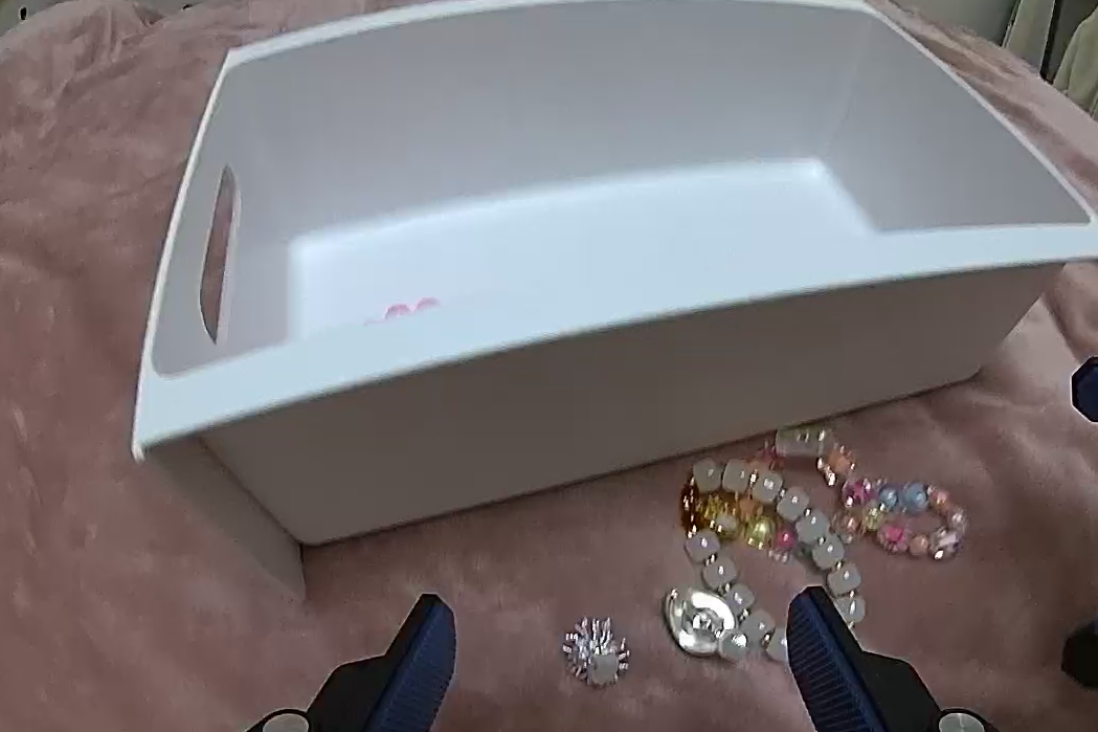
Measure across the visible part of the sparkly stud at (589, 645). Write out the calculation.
True size ≈ 2.0 cm
Endpoints: (573, 628), (619, 677)
Apparent size = √((619 - 573)² + (677 - 628)²) = 67 px
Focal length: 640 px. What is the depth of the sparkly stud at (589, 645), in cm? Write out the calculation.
Distance = focal length · true size / apparent size = 640 · 2.0 / 67 = 19.1 cm
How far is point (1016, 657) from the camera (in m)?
0.18
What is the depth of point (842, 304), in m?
0.16
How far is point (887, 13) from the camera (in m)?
0.44
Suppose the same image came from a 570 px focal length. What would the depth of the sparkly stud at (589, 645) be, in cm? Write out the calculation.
Distance = focal length · true size / apparent size = 570 · 2.0 / 67 = 17.0 cm
